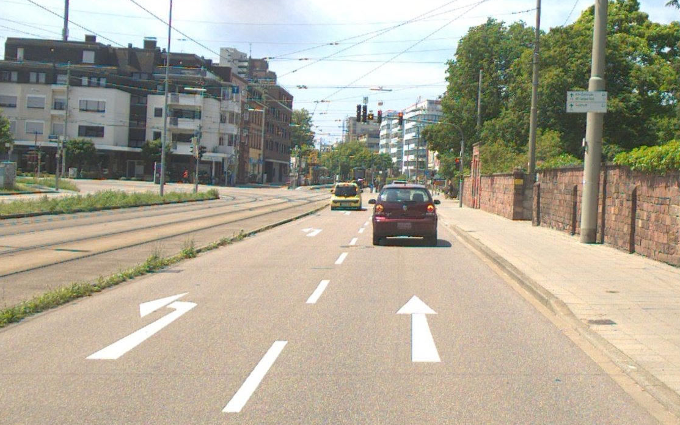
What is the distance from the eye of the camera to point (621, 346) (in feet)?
29.8

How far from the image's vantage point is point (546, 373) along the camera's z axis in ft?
26.3

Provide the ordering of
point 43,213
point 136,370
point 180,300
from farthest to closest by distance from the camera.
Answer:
point 43,213 > point 180,300 > point 136,370

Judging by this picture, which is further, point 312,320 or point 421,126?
point 421,126

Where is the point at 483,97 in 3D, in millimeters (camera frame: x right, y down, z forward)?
(10845, -8301, 73870)

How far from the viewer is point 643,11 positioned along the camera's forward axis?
71987 mm

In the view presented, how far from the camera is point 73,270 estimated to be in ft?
51.9

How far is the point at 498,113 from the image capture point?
75259mm

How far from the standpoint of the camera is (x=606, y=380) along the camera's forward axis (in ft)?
25.2

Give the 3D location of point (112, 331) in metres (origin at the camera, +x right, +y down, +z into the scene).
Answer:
(-2.28, 1.14, 10.24)

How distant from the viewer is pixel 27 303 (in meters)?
11.4

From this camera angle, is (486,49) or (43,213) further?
(486,49)

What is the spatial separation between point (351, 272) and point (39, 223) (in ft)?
46.1

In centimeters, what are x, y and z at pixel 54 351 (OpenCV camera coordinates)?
(-251, 117, 907)

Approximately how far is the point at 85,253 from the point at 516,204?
25140mm

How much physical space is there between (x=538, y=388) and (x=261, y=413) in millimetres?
2159

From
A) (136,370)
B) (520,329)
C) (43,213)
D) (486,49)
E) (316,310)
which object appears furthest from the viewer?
(486,49)

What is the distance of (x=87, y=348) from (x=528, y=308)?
5.38 metres

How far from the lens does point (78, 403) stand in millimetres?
7066

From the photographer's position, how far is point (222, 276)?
16.1 meters

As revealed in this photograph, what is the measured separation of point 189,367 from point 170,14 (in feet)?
145

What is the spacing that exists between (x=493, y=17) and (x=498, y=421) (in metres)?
74.9
